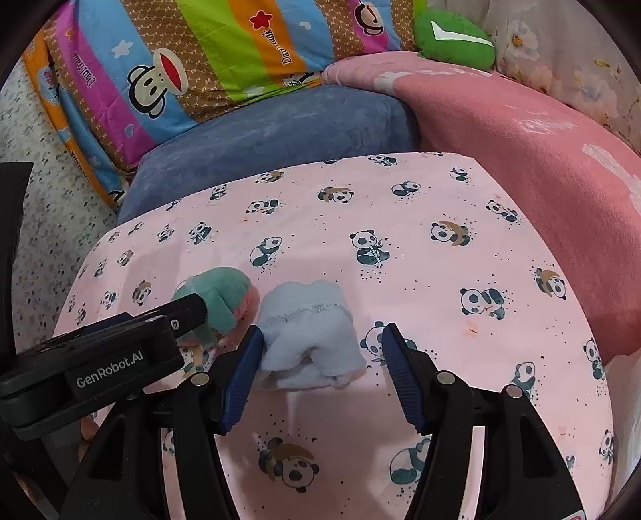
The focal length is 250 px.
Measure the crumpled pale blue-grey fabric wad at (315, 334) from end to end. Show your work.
Physical size ≈ 4.5 cm
Edge pixels: (264, 338), (356, 332)
Size in the image = √((356 - 264)² + (338 - 332)²) = 92 px
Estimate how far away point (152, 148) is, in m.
0.59
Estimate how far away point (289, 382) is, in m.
0.12
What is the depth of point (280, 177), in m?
0.29
